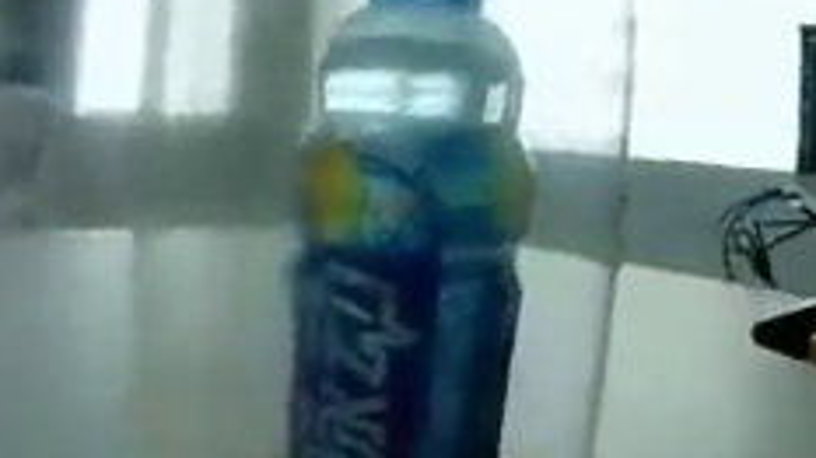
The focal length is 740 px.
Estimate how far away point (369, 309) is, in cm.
19.9
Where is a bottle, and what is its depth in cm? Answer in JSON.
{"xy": [411, 162], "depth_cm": 19.5}
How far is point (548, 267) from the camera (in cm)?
21.0
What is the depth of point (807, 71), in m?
1.009
